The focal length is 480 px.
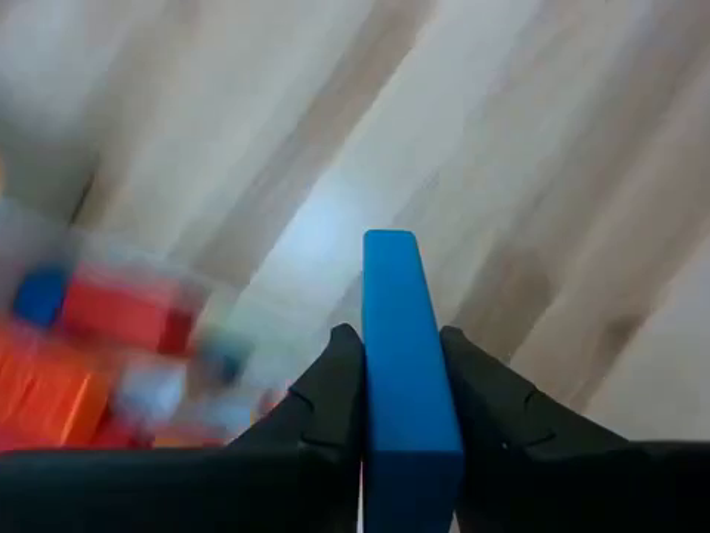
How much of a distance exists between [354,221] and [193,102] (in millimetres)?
107

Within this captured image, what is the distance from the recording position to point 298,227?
0.25 metres

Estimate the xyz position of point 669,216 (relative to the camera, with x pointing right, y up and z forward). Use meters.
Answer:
(0.158, 0.025, 0.240)

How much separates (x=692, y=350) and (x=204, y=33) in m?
0.30

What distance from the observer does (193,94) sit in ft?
0.83

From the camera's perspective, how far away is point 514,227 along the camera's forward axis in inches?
9.58

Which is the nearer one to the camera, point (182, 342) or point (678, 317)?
point (182, 342)

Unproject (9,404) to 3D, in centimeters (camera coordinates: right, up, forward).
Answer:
(-13.3, -5.3, 18.1)

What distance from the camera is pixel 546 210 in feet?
0.80

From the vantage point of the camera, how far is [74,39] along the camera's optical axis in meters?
0.26

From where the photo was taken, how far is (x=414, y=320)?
0.10 meters

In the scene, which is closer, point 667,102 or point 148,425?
point 148,425

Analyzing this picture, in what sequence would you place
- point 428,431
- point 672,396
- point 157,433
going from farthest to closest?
point 672,396 → point 157,433 → point 428,431

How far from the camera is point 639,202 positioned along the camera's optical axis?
0.24m

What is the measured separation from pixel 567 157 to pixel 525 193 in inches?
1.09

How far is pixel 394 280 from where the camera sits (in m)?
0.11

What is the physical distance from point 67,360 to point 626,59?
297 mm
